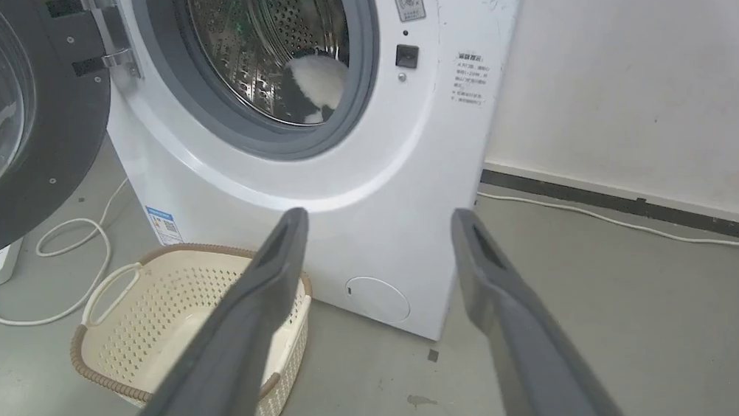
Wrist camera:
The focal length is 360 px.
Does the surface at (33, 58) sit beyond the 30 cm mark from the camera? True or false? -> True
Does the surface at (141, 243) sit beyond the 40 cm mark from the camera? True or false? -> True
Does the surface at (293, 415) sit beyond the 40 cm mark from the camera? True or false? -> True
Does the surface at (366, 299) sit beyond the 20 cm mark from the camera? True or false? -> True
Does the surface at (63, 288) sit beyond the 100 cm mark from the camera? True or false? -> False
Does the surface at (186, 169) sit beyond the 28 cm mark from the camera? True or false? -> True
